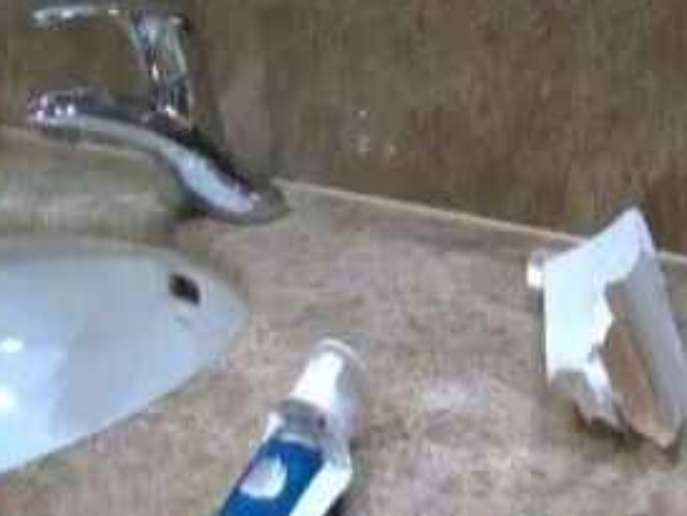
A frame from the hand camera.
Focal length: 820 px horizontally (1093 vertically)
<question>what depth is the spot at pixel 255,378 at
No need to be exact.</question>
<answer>Around 426mm</answer>
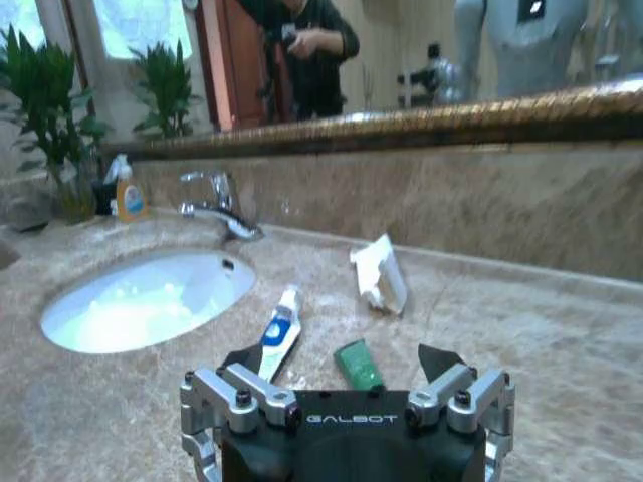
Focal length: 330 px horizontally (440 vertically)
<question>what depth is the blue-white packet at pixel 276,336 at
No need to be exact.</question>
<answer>Around 386mm</answer>
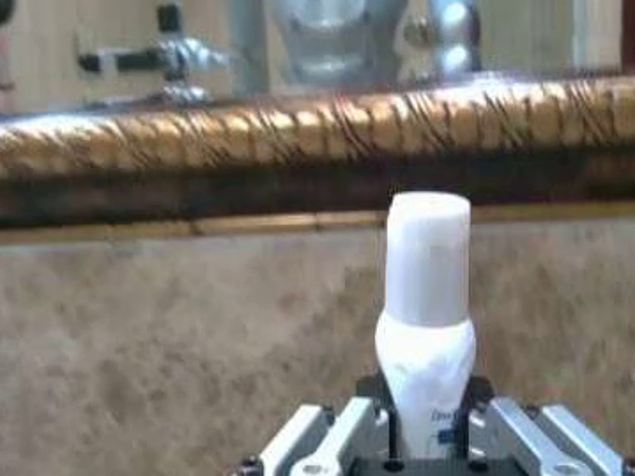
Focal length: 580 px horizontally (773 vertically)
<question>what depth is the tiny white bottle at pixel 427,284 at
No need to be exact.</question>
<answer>Around 181mm</answer>
